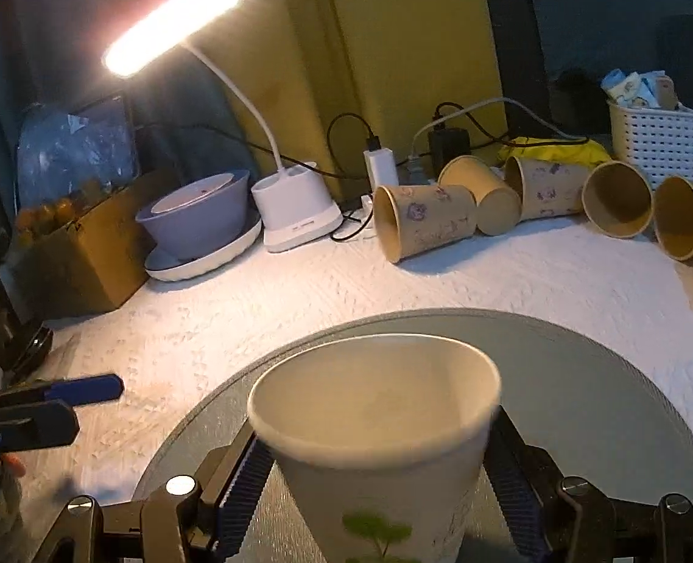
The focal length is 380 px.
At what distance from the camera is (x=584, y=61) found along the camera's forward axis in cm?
38.5

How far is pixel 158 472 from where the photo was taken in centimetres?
19.5

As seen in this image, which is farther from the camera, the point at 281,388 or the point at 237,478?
the point at 281,388

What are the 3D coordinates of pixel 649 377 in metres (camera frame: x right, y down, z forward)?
(0.169, 0.051, 0.154)

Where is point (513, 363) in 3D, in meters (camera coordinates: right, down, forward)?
(0.097, 0.047, 0.200)

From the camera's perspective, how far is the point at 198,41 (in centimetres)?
37.6

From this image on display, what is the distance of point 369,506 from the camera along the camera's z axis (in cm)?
7.8

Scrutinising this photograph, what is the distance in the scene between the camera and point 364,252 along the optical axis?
384 mm

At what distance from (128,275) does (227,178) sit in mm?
191

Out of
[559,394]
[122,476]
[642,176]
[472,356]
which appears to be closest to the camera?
[472,356]

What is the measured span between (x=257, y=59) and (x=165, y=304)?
0.31 meters

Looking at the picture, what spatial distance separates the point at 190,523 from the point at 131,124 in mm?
615

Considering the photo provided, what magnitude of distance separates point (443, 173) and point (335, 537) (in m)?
0.37

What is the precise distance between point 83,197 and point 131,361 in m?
0.27

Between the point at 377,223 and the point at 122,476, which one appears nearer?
the point at 122,476

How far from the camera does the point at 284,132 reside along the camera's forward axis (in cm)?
44.9

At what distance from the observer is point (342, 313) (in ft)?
0.98

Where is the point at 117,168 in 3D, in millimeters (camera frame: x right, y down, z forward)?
(-344, -174, 467)

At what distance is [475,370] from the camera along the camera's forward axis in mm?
105

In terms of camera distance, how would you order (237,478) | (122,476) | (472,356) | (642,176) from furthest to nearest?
(642,176)
(122,476)
(472,356)
(237,478)

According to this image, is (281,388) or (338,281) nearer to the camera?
(281,388)

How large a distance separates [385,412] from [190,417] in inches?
6.91

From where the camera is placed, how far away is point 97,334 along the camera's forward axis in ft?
1.27
